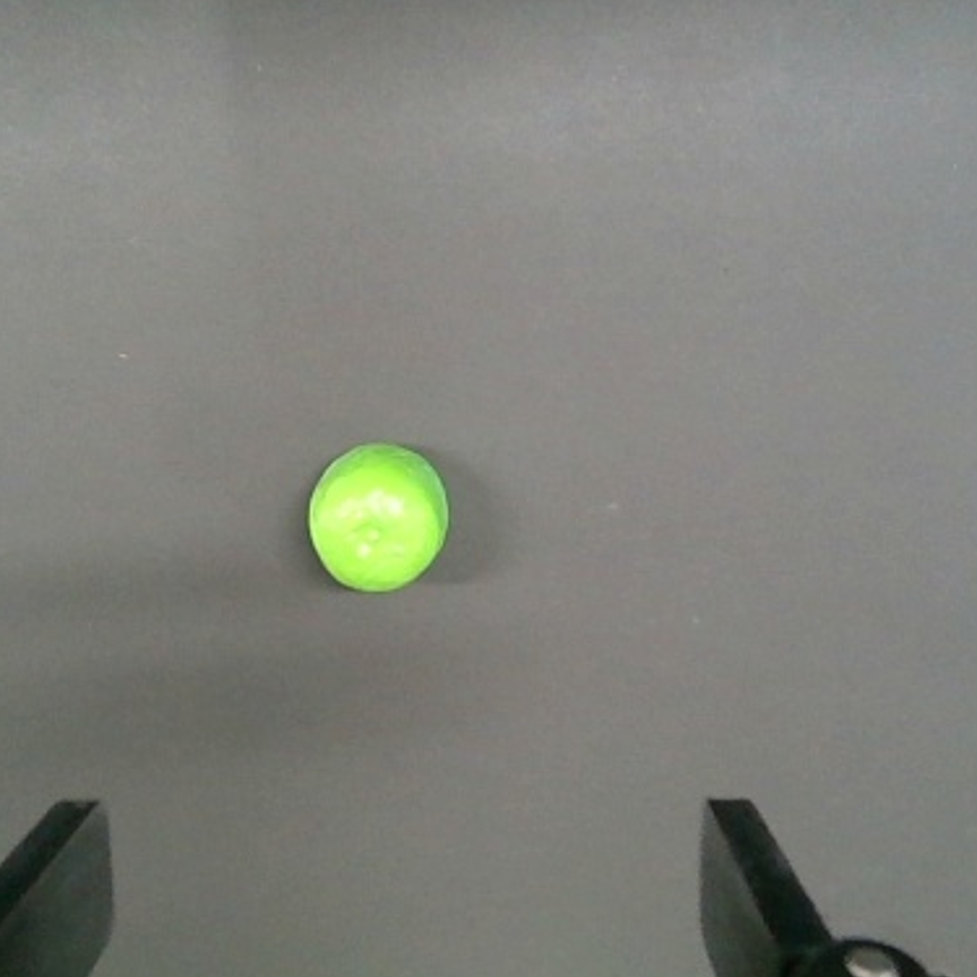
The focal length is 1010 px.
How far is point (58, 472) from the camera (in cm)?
58.0
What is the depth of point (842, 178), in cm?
54.6
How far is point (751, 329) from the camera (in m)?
0.56
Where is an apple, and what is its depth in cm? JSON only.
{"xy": [379, 514], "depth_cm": 52.7}
